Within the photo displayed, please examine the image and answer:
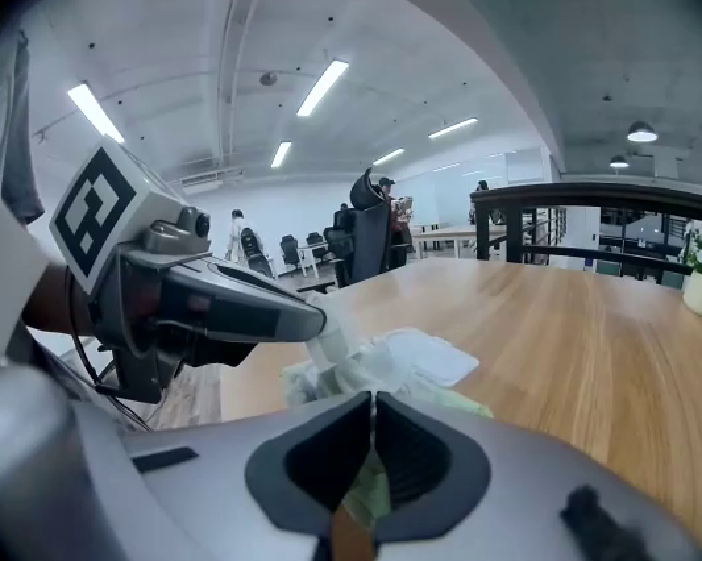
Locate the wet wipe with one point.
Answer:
(345, 366)

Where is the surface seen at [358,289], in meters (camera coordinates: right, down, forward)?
(0.023, 0.025, 0.593)

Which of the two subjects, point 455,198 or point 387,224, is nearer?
point 387,224

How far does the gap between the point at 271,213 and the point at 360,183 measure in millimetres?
5283

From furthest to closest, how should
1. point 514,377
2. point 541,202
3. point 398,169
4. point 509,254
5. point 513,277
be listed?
point 398,169 > point 509,254 > point 541,202 > point 513,277 > point 514,377

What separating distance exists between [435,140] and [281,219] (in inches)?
189.60

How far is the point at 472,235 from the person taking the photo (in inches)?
59.84

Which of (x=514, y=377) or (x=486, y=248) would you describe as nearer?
(x=514, y=377)

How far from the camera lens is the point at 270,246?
18.331 feet

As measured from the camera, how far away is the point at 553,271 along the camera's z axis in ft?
1.25

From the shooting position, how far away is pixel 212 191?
182.12 inches

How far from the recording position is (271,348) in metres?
0.34

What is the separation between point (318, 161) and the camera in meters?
5.68

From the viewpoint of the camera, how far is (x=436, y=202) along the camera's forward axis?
5083mm

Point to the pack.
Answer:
(461,406)

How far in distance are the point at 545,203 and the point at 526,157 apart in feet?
15.82

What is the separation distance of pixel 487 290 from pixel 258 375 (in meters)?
0.47

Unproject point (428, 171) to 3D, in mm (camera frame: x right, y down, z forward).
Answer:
(2109, -3094, 4982)

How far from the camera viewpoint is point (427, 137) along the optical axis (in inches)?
181.82
